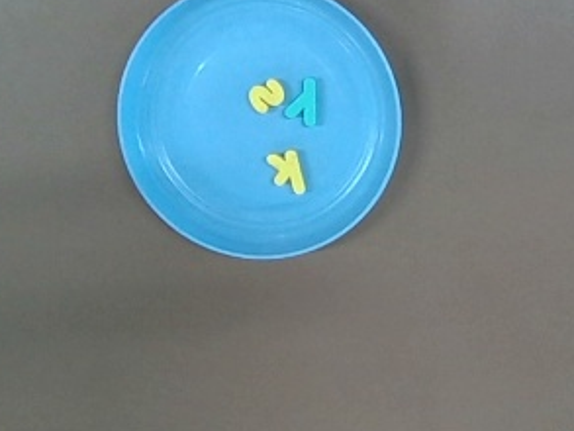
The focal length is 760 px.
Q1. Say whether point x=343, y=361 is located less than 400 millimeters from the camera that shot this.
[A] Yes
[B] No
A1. B

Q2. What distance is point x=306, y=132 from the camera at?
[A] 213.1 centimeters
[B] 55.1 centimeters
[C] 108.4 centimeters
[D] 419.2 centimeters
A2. B

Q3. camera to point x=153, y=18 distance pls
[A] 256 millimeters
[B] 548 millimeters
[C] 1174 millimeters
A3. B

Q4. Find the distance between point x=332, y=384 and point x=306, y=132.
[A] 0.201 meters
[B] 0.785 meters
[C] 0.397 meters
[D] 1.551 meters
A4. A

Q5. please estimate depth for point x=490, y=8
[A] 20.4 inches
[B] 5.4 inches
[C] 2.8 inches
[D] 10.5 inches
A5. A

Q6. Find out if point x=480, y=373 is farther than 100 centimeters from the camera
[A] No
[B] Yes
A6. A

